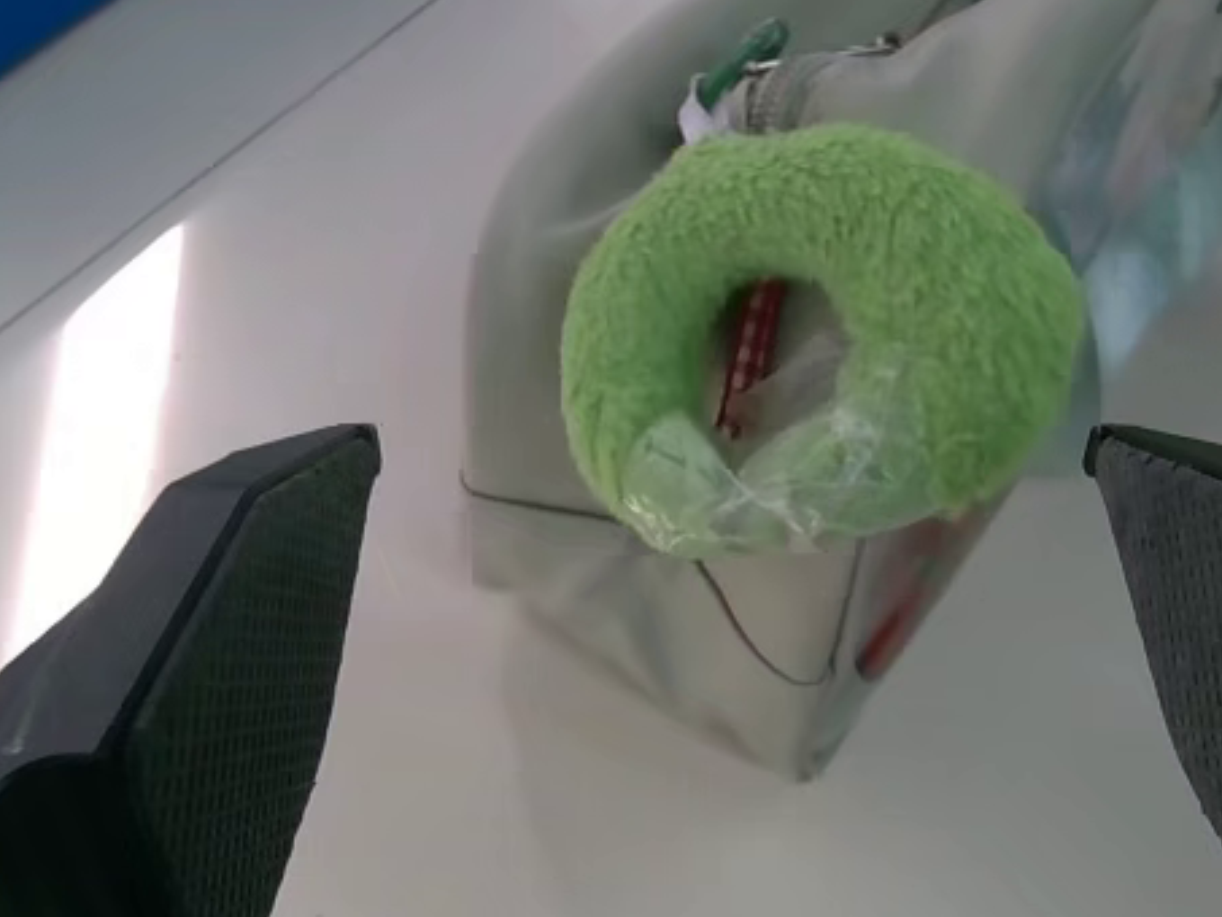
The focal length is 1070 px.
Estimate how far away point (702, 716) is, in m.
0.238
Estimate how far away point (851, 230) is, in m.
0.130
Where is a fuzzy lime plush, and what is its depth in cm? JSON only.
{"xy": [948, 287], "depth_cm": 12.3}
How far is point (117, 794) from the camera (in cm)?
5.9
